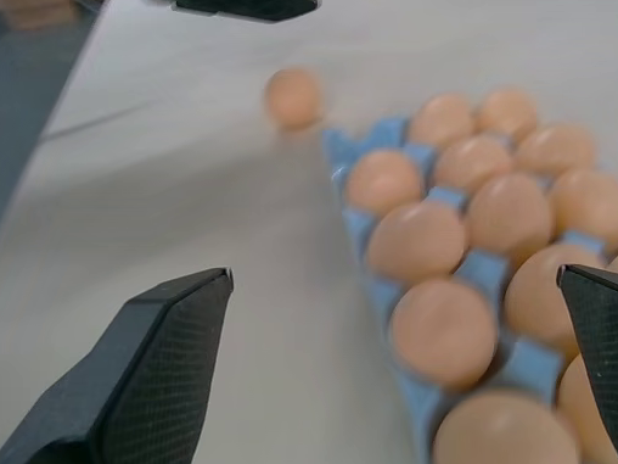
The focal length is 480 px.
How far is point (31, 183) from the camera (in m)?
0.324
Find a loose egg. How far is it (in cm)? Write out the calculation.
Pixel: (292, 95)
Edge pixels: (294, 67), (294, 132)
Span in pixels = 132 - 67 = 65 px
Physical span ≈ 4.6 cm
Depth = focal length * physical span / span in pixels = 480 * 4.6 / 65 = 34.0 cm
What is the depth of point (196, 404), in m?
0.082
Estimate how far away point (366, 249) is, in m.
0.229
